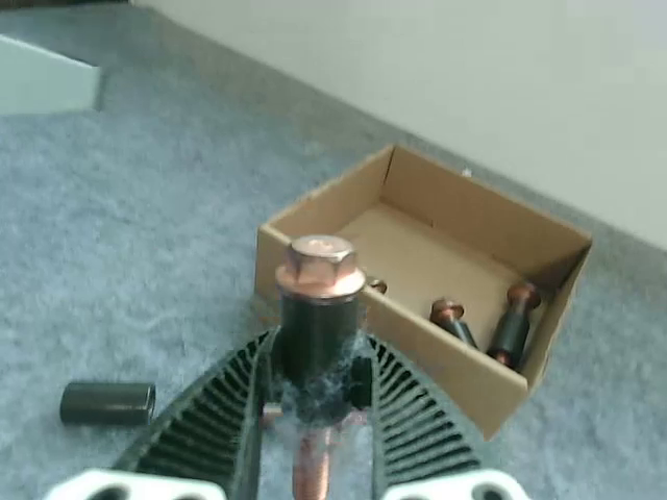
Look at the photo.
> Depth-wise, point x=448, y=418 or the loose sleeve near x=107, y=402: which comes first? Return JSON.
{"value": "point x=448, y=418"}
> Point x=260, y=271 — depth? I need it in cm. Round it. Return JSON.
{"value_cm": 27}
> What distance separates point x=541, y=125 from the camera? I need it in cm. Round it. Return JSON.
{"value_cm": 42}
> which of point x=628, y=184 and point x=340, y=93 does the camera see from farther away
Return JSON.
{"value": "point x=340, y=93"}
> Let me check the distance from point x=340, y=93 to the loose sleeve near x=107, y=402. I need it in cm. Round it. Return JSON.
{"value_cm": 43}
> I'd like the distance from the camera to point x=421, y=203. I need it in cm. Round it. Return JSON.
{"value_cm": 36}
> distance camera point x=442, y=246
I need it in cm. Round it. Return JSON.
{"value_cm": 35}
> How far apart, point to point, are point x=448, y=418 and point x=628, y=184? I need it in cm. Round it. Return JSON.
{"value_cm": 39}
